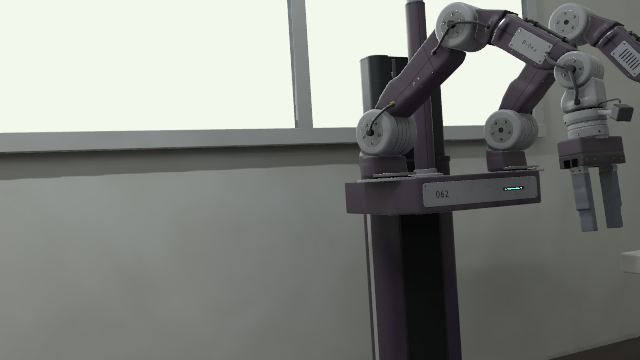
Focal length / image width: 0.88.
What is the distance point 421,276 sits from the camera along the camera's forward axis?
4.964ft

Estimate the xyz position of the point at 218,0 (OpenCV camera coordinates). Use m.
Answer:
(-0.306, -0.542, 1.712)

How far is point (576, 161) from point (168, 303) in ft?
3.809

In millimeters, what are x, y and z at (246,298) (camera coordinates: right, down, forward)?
(-223, 360, 1722)

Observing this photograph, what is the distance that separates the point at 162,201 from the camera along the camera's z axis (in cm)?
162.6

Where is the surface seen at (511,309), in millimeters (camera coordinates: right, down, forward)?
(731, 494, 2165)

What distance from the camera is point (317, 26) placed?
185.1cm

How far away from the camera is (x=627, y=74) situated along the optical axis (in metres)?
1.230

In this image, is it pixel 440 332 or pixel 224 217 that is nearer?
pixel 440 332

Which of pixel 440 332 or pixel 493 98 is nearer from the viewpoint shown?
pixel 440 332

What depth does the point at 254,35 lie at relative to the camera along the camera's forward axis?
1.757m

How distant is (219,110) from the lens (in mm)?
1701

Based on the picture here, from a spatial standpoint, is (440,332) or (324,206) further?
(324,206)

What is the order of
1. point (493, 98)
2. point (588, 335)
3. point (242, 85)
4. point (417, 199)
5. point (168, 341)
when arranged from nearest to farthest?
point (417, 199) < point (168, 341) < point (242, 85) < point (493, 98) < point (588, 335)

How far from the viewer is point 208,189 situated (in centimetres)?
168.4

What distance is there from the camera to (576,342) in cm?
230.5

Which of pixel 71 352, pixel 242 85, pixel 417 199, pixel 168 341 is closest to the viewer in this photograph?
pixel 417 199

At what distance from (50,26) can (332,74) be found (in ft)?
2.759

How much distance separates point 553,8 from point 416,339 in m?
1.553

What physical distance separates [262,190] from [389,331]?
0.582 metres

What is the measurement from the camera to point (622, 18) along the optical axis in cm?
249.4

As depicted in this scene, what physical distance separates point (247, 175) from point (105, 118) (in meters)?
0.436

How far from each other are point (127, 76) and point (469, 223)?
50.53 inches
